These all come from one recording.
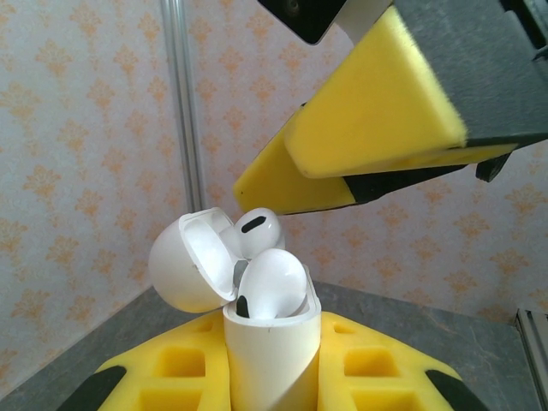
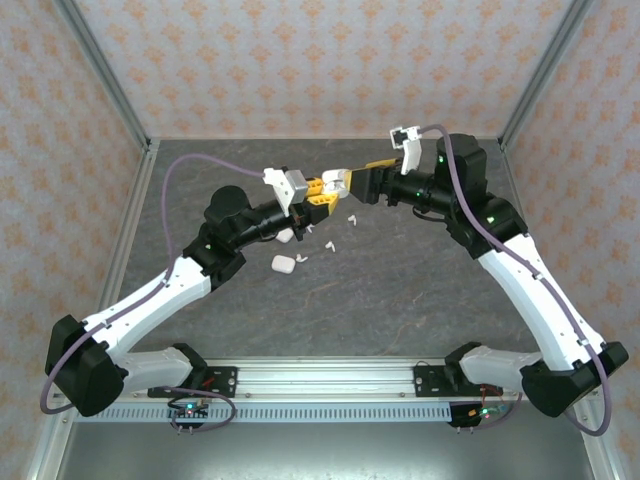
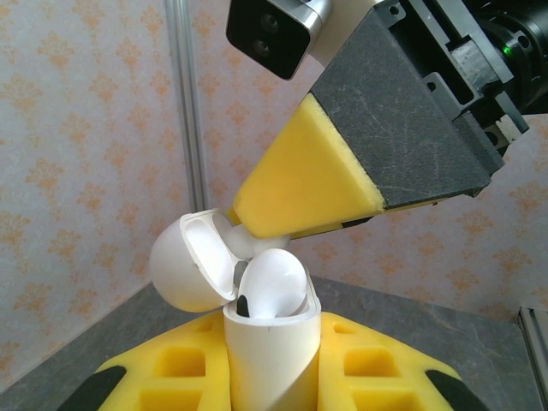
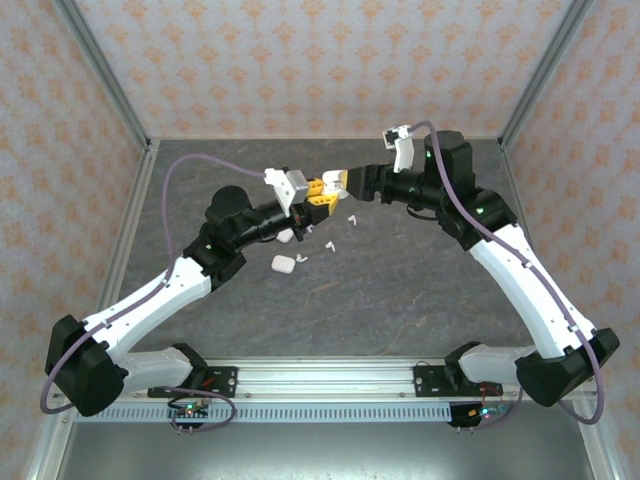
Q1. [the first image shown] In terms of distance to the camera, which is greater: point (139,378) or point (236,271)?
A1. point (236,271)

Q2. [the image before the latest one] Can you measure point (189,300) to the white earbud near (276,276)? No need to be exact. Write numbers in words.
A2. two centimetres

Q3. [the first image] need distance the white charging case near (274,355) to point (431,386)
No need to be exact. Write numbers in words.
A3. three centimetres

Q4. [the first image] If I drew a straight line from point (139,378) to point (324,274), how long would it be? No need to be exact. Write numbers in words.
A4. seventy-six centimetres

